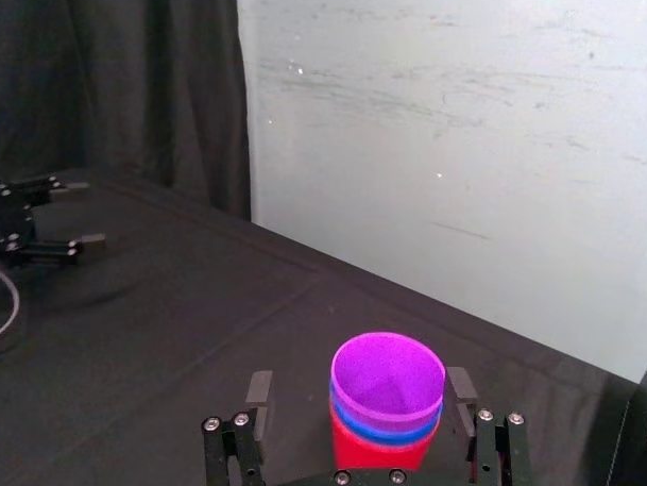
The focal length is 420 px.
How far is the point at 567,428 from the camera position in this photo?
319 millimetres

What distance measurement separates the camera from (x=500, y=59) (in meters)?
0.604

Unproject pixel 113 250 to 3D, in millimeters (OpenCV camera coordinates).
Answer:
(-270, 10, 541)

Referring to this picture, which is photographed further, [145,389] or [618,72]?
[618,72]

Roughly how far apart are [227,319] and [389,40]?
21.14 inches

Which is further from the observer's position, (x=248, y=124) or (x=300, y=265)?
(x=248, y=124)

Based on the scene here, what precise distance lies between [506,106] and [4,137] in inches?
31.64

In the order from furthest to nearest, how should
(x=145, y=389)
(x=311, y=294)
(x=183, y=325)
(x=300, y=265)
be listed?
(x=300, y=265), (x=311, y=294), (x=183, y=325), (x=145, y=389)

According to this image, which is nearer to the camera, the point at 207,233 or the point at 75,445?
the point at 75,445

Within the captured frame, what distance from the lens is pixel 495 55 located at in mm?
608

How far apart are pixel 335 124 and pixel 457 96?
249 millimetres

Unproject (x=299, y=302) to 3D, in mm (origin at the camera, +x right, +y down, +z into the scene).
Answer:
(-26, 65, 456)

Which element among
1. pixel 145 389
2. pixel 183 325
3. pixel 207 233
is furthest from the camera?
pixel 207 233

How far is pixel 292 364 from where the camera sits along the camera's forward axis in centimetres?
37.3

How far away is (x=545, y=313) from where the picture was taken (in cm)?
68.8

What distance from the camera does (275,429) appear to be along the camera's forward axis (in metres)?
0.312

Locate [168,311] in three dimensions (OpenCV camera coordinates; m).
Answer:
(-0.161, 0.071, 0.435)

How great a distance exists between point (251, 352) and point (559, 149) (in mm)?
516

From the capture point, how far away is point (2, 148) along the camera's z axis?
70.6cm

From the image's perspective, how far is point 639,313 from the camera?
23.63 inches

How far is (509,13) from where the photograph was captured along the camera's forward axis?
1.899ft

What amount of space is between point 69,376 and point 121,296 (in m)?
0.118

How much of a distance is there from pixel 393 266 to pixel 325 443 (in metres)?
0.577
